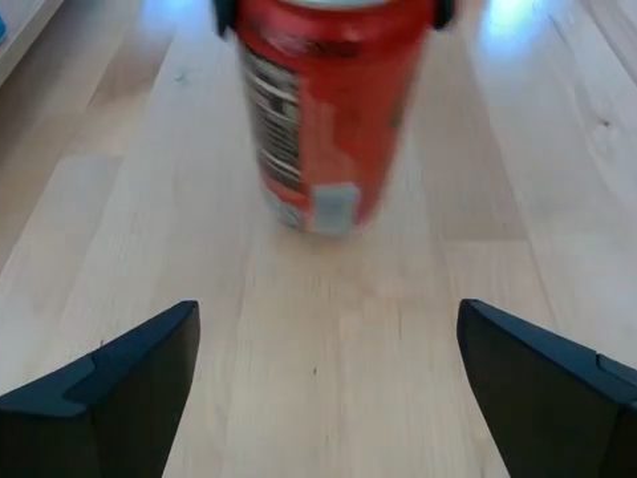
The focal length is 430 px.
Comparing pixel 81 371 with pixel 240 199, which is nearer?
pixel 81 371

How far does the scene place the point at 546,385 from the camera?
76 mm

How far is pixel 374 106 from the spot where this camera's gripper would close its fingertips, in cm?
7.6

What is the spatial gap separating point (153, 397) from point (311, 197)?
0.12 meters

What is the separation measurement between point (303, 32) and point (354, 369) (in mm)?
134

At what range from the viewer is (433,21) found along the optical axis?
144mm

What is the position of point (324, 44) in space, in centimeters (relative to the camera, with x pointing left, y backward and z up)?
(-0.1, -12.4, 5.6)

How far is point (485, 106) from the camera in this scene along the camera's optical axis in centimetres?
28.6

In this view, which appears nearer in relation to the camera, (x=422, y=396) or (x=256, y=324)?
(x=422, y=396)

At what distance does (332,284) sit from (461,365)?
67 mm

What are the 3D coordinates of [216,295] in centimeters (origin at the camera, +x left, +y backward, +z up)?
(5.1, -21.1, -2.8)

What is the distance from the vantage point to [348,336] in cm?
19.7

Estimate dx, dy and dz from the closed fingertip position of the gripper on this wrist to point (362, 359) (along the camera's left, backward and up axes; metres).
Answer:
(-0.019, -0.080, -0.032)

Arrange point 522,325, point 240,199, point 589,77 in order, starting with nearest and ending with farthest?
point 522,325 < point 240,199 < point 589,77

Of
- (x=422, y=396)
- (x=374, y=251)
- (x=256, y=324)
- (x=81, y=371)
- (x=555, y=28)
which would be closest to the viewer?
(x=81, y=371)

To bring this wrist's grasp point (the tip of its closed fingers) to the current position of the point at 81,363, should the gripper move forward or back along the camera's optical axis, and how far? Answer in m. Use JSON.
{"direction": "back", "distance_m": 0.042}

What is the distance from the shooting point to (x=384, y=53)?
0.13 metres

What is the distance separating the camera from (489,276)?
21.2cm

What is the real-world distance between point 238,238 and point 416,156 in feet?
0.38

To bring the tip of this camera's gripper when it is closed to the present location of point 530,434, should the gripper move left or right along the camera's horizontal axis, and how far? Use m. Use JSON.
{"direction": "right", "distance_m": 0.038}

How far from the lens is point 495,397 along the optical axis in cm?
9.1

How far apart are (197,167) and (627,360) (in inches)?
9.35

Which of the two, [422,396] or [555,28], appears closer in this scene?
[422,396]

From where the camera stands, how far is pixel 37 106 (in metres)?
0.31

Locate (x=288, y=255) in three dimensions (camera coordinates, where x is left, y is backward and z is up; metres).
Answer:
(0.016, -0.223, -0.009)

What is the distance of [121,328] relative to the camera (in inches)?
7.93

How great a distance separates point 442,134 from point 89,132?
0.24m
